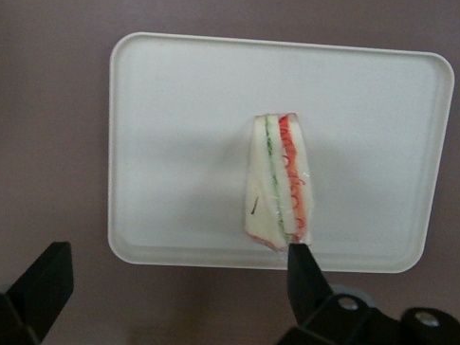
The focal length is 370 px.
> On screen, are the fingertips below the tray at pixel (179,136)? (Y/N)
Y
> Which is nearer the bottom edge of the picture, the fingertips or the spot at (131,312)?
The spot at (131,312)
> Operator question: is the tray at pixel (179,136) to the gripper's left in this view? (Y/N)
Y
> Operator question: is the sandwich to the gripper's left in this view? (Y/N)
N
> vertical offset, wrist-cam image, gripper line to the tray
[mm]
Up 3 mm
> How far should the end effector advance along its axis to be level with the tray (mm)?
258 mm
